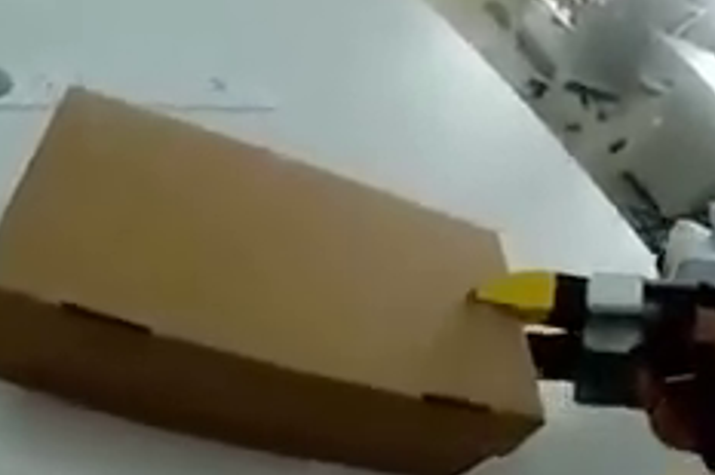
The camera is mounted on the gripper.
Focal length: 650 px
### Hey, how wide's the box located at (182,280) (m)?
0.167 m

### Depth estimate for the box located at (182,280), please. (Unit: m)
0.302 m

